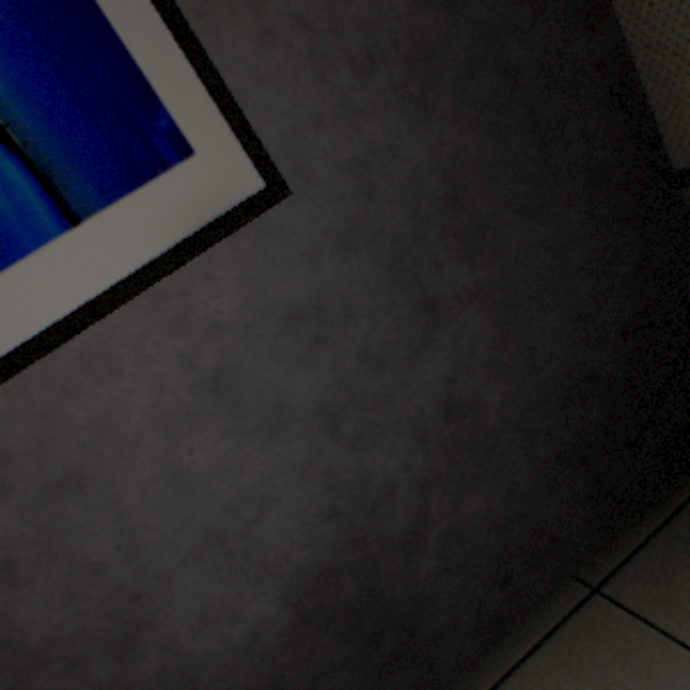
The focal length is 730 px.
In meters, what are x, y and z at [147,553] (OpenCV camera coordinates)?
(-0.42, 0.46, 1.63)

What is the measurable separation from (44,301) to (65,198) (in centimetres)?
20

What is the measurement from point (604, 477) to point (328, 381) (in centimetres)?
92

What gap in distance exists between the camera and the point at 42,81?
4.79 feet

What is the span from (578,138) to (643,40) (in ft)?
0.95

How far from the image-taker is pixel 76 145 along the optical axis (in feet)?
4.89

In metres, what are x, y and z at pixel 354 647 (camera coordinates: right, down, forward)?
(0.03, 0.78, 1.84)

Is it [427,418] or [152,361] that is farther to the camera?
[427,418]

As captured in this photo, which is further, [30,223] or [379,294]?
[379,294]

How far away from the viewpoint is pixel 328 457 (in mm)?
1756

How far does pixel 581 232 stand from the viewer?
1.94 meters

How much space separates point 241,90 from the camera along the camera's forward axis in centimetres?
159

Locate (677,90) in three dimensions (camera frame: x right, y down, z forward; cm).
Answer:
(86, -65, 186)

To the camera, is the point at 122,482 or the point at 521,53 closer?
the point at 122,482

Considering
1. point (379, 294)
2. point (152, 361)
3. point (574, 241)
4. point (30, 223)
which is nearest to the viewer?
point (30, 223)

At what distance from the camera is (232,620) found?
1.72 metres

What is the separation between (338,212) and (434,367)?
449 mm

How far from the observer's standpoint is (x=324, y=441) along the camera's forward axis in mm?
1747

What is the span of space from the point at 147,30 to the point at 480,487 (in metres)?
1.29

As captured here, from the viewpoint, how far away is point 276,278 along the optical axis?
1663mm

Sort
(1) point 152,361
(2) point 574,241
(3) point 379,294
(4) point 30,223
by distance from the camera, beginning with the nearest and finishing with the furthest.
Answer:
(4) point 30,223
(1) point 152,361
(3) point 379,294
(2) point 574,241

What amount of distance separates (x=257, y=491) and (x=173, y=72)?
900 mm
